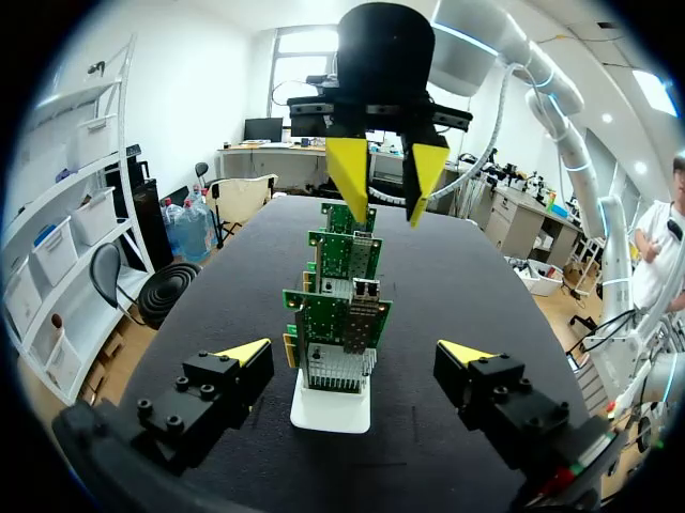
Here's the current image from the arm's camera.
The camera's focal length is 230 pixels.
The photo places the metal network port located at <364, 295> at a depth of 4.9 inches.
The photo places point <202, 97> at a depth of 62.0 inches.
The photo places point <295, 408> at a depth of 7.4 inches.
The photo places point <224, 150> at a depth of 84.0 inches.
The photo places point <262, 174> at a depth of 114.6 inches.
